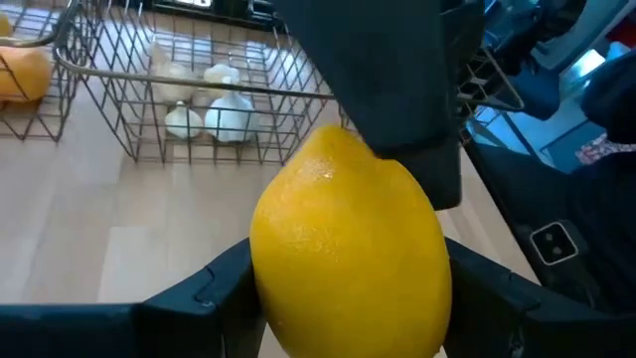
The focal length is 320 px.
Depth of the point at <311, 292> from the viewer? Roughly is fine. The camera is 7 centimeters from the point at <311, 292>.
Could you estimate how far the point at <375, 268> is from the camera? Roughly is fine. The camera is 6 centimeters from the point at <375, 268>.
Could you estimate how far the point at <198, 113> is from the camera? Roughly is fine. I'd say 37 centimeters.
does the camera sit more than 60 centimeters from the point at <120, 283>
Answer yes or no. no
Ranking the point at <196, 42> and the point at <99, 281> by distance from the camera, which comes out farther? Farther: the point at <196, 42>
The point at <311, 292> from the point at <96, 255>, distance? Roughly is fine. My estimate is 27 centimeters.
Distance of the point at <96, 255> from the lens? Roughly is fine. The camera is 26 centimeters from the point at <96, 255>.
